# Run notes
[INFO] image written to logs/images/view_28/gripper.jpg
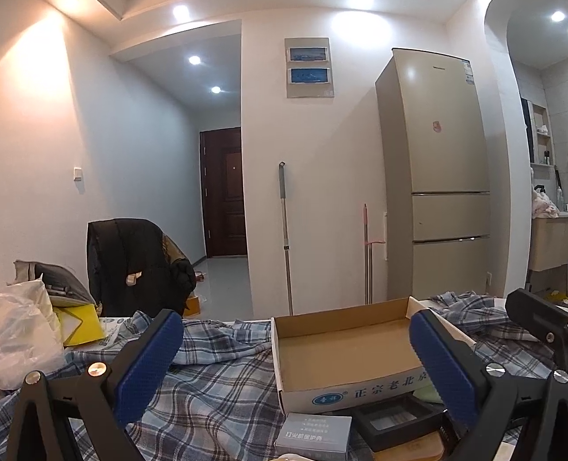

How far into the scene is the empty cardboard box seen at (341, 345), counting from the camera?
The estimated depth of the empty cardboard box seen at (341, 345) from the camera is 0.38 m.

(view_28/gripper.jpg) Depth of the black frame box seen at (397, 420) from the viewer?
The black frame box seen at (397, 420) sits 0.21 m from the camera.

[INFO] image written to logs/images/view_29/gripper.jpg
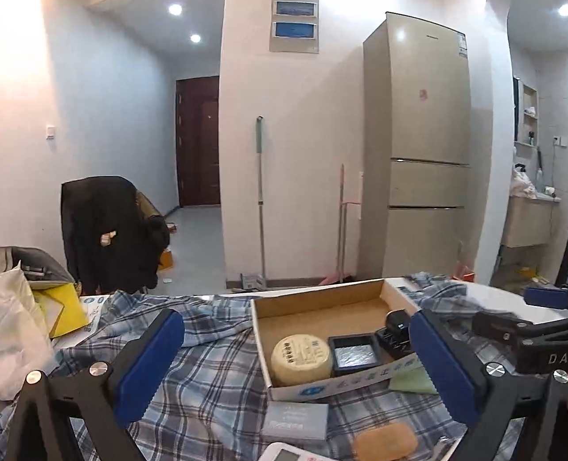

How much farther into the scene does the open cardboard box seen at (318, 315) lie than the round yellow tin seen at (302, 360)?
Measured from the camera, the open cardboard box seen at (318, 315) sits behind the round yellow tin seen at (302, 360) by 0.15 m.

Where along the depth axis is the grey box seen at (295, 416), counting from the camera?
In this image, the depth of the grey box seen at (295, 416) is roughly 0.23 m.

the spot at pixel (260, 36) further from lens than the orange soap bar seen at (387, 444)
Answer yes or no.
yes

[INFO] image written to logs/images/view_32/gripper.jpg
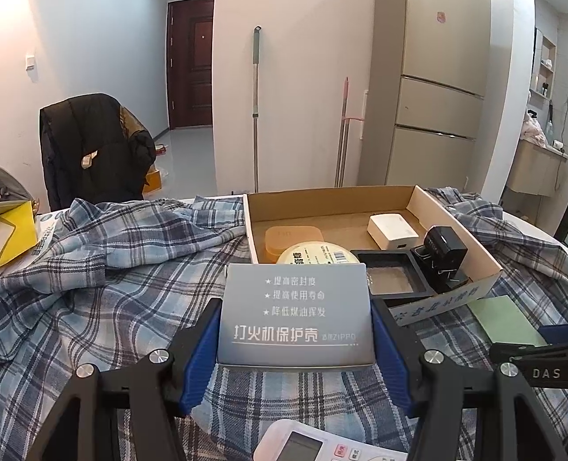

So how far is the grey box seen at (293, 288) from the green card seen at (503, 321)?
The segment joining the grey box seen at (293, 288) and the green card seen at (503, 321) has a length of 0.25 m.

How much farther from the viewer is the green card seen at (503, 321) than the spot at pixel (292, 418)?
The green card seen at (503, 321) is farther from the camera than the spot at pixel (292, 418) by 0.05 m.

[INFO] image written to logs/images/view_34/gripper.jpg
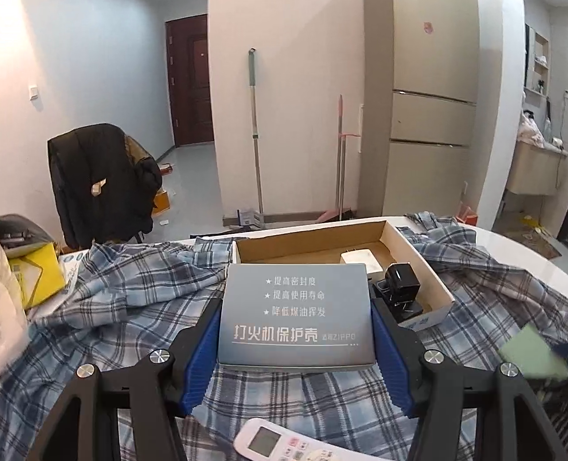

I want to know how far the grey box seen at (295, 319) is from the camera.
From the look of it, the grey box seen at (295, 319) is 0.11 m from the camera.

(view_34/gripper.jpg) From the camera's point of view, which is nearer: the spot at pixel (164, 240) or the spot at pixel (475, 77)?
Of the spot at pixel (164, 240) and the spot at pixel (475, 77), the lower depth value goes to the spot at pixel (475, 77).

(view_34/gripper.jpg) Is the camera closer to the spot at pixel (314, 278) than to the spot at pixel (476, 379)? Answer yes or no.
no

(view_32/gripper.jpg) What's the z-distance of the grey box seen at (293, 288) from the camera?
The distance between the lens and the grey box seen at (293, 288) is 0.11 m.

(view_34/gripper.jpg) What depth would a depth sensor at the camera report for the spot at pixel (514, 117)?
From where the picture was taken, the spot at pixel (514, 117) is about 1.14 m away.

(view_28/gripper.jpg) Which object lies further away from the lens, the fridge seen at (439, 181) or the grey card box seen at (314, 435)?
Between the fridge seen at (439, 181) and the grey card box seen at (314, 435), the object deeper in the scene is the fridge.

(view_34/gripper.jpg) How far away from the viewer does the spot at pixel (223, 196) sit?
The spot at pixel (223, 196) is at a depth of 1.84 m.

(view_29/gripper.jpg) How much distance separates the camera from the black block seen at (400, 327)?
The depth of the black block seen at (400, 327) is 0.32 m.

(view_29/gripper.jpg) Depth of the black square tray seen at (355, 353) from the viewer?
Seen from the camera, the black square tray seen at (355, 353) lies at a depth of 0.33 m.

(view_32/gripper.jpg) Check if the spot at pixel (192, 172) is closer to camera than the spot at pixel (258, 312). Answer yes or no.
no

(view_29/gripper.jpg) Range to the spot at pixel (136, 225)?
The depth of the spot at pixel (136, 225) is 1.33 m.

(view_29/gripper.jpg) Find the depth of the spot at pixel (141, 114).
The distance from the camera to the spot at pixel (141, 114) comes out to 2.81 m.

